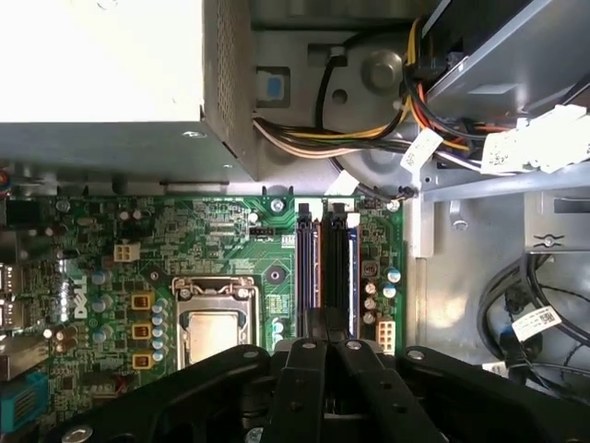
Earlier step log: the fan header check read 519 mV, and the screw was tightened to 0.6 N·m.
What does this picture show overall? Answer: It shows the inside of an open desktop computer, with a circuit board, cables and metal parts, and a black gripper reaching in from the bottom edge.
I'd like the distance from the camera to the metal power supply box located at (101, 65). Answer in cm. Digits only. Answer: 8.3
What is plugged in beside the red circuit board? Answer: The board is green, not red.
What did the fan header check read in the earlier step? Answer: The fan header check read 519 mV.
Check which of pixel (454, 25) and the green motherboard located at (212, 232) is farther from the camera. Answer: green motherboard located at (212, 232)
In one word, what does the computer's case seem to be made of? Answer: Metal
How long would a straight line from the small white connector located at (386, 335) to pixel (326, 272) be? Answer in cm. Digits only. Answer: 5.4
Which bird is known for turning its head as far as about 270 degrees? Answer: The owl is known for turning its head that far.
